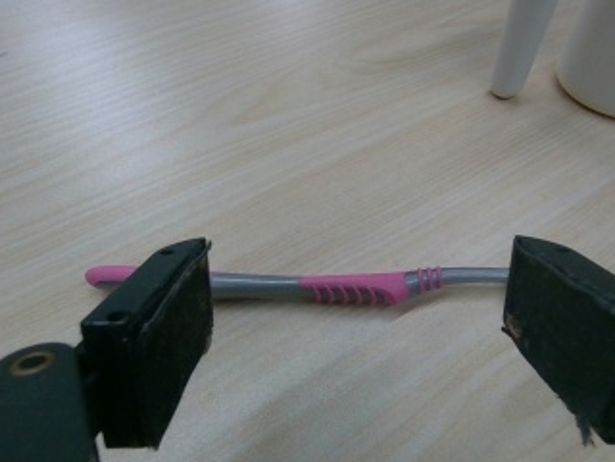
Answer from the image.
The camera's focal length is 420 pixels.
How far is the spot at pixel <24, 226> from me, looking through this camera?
18.2 cm
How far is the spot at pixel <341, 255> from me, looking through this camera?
16.5 cm
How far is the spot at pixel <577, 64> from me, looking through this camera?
20.7 cm
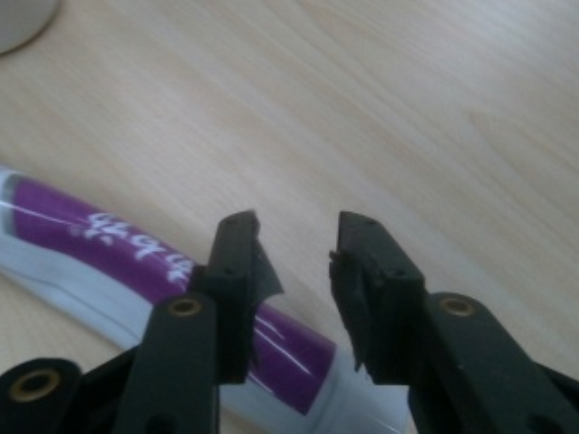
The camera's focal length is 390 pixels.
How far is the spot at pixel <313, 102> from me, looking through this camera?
17.1 cm
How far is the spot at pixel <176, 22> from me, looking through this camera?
18.2 cm
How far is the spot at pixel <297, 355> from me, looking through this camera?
10.1 cm
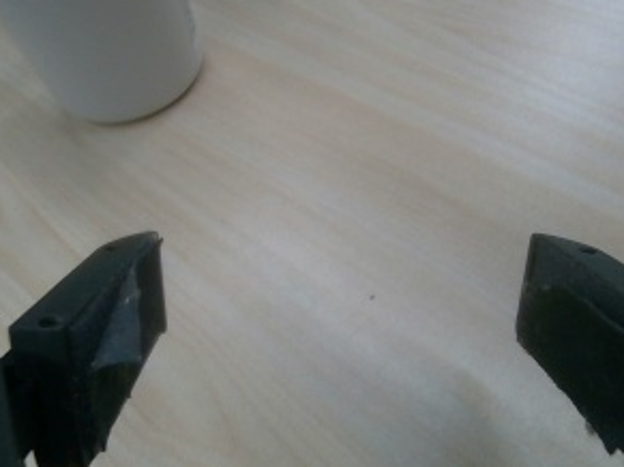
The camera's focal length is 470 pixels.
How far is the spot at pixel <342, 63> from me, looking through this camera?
20.9 cm
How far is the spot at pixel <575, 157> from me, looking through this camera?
16.9 cm
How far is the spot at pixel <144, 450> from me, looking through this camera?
13.0 cm
